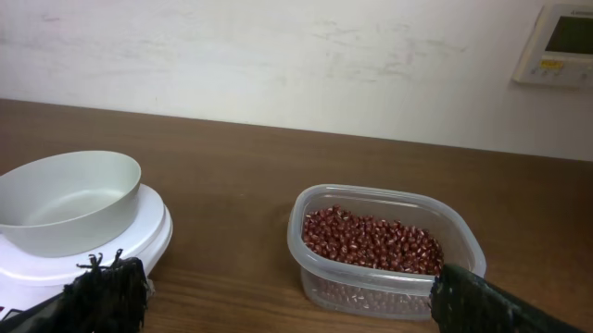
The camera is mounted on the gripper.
<question>I want a half-size crop that includes the part of the scale near x=35, y=277. Which half do I discard, right or left?</question>
<answer>right</answer>
<question>Suppose I mirror this picture across its vertical axis. Would the bowl near x=69, y=203 then appear on the left or right?</question>
<answer>right</answer>
